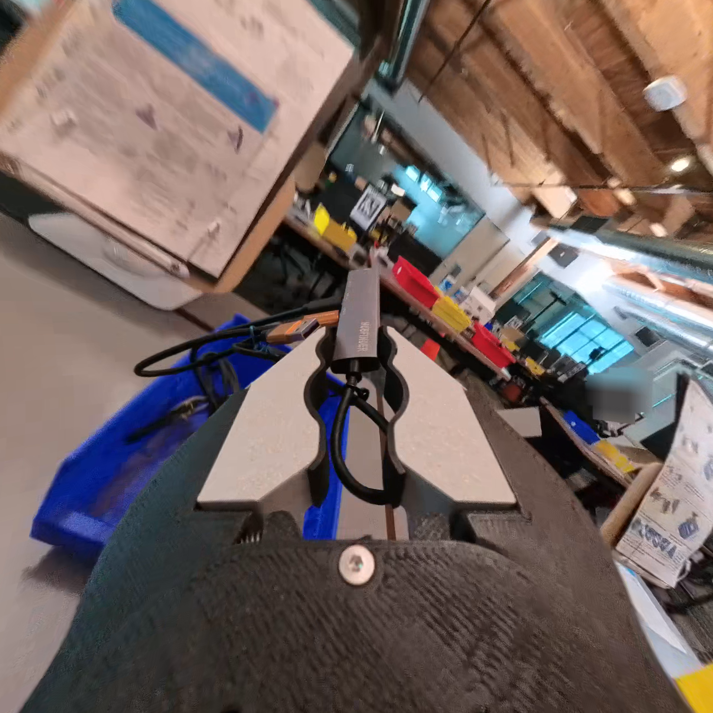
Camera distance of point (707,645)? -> 98.9 inches
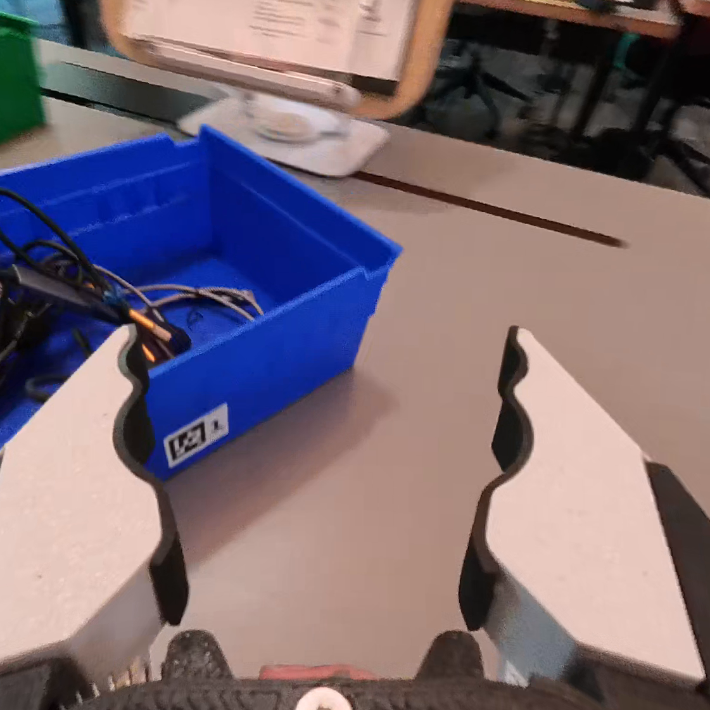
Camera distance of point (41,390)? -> 12.4 inches
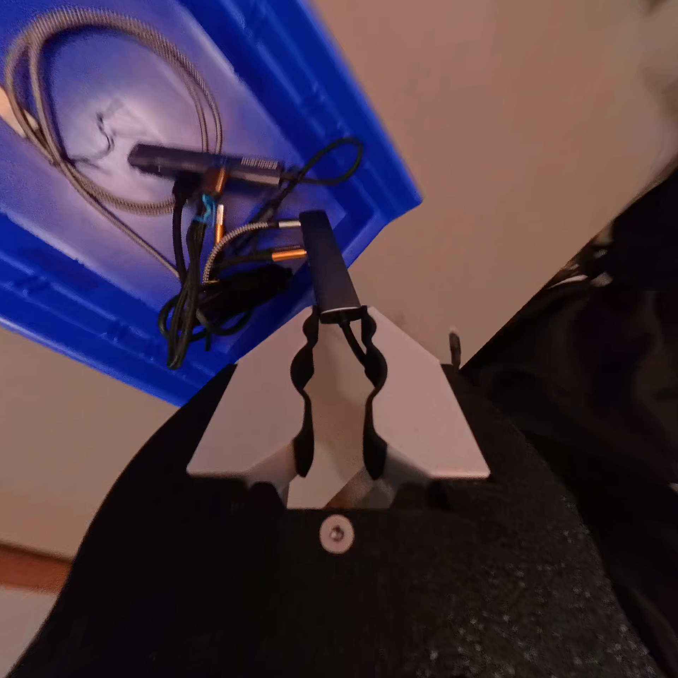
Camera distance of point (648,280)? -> 19.8 inches
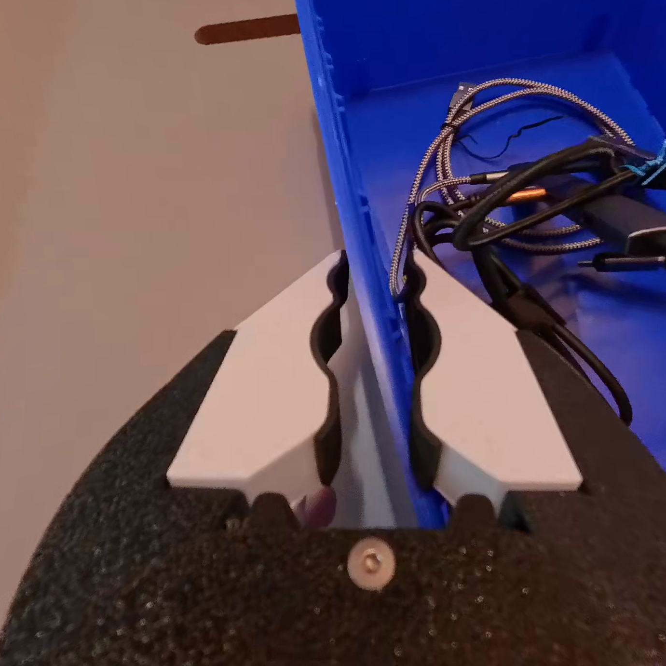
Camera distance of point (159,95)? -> 10.2 inches
